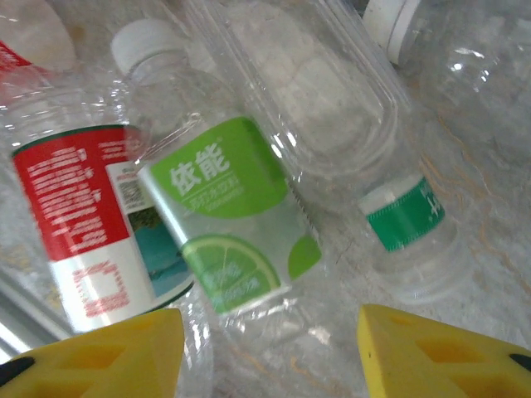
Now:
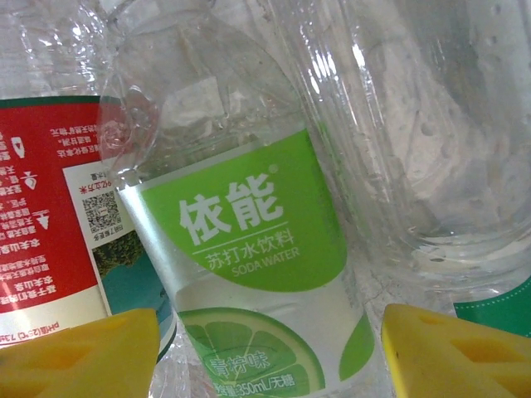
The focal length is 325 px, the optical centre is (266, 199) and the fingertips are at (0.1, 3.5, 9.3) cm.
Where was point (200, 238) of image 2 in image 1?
[184, 190]
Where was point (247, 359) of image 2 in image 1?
[226, 271]
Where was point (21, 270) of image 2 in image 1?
[87, 226]
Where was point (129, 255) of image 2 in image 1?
[150, 222]
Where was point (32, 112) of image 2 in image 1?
[88, 135]
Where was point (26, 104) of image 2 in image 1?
[85, 131]
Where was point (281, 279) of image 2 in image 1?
[236, 208]
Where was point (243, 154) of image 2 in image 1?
[201, 134]
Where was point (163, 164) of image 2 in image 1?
[159, 150]
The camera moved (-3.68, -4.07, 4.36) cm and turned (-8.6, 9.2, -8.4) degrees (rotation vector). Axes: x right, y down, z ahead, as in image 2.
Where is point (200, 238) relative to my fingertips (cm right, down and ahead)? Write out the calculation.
Same point in image 1: (184, 190)
Lens distortion: small
Without the rotation = (184, 190) rotated by (8.6, -9.2, 8.4) degrees = (130, 122)
Parallax in y = 122 - 238 = -116 px
Pixels from centre = 122 - 199 = -77 px
Depth = (focal length * move down - pixels from centre * move ahead) / parallax = (325 * (-4.07) - (-77) * 4.36) / (-116) = (-1322.75 - (-335.72)) / (-116) = -987.03 / (-116) = 8.5 cm
Right of the camera = (x - centre x) * depth / focal length = (200 - 266) * 8.5 / 325 = -1.7 cm
Down from the camera = (y - centre y) * depth / focal length = (238 - 199) * 8.5 / 325 = 1.0 cm
From the fingertips = (right, down, depth) - fingertips = (-1.7, 1.0, 8.5) - (0.1, 3.5, 9.3) = (-1.8, -2.5, -0.8) cm
Between the fingers? no
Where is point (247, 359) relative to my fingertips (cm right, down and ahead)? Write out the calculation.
Same point in image 1: (226, 271)
Lens distortion: small
Without the rotation = (226, 271) rotated by (8.6, -9.2, 8.4) degrees = (166, 212)
Parallax in y = 212 - 359 = -147 px
Pixels from centre = 212 - 199 = 13 px
Depth = (focal length * move down - pixels from centre * move ahead) / parallax = (325 * (-4.07) - 13 * 4.36) / (-147) = (-1322.75 - 56.68) / (-147) = -1379.43 / (-147) = 9.4 cm
Right of the camera = (x - centre x) * depth / focal length = (247 - 266) * 9.4 / 325 = -0.5 cm
Down from the camera = (y - centre y) * depth / focal length = (359 - 199) * 9.4 / 325 = 4.6 cm
From the fingertips = (right, down, depth) - fingertips = (-0.5, 4.6, 9.4) - (0.1, 3.5, 9.3) = (-0.6, 1.1, 0.1) cm
Between the fingers? maybe
